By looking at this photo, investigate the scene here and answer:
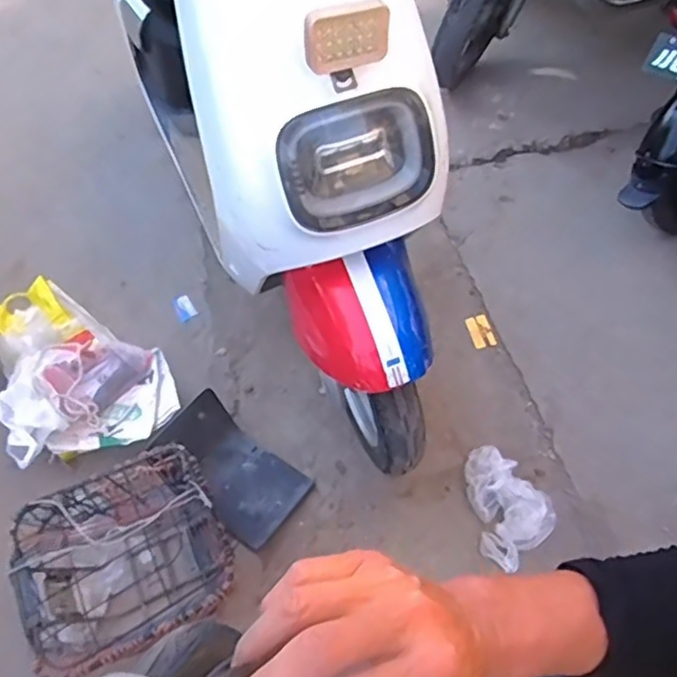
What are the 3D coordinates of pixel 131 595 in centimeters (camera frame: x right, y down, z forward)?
(-36.8, 46.2, 116.0)

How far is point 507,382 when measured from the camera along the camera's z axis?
1.35 metres

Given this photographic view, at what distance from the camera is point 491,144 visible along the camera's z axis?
1.71m

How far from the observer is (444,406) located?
1327 mm

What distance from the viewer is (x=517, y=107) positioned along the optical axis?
1828mm

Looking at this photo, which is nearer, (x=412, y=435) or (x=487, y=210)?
(x=412, y=435)

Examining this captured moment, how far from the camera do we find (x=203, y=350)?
1.44m

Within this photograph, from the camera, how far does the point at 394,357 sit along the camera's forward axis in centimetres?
92.6

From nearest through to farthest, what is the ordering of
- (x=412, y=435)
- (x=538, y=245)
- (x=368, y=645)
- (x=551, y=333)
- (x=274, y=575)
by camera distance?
(x=368, y=645), (x=412, y=435), (x=274, y=575), (x=551, y=333), (x=538, y=245)

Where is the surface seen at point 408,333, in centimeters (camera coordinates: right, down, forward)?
(10.7, -0.7, 94.1)

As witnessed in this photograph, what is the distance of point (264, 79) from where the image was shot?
772 mm

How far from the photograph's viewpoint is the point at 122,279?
5.296 feet

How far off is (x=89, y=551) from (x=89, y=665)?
0.23 meters

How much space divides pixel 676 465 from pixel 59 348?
1.26 metres

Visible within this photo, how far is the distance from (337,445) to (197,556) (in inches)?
13.22

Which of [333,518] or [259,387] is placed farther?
[259,387]

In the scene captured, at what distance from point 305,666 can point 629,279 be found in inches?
55.69

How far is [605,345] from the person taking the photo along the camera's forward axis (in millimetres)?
1364

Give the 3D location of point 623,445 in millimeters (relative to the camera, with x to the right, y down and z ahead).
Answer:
(580, 219, 1237)

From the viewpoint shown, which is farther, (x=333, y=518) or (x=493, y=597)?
(x=333, y=518)

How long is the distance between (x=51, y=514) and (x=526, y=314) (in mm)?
1051

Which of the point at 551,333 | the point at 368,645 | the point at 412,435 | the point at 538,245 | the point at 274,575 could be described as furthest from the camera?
the point at 538,245

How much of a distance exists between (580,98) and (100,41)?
4.769 ft
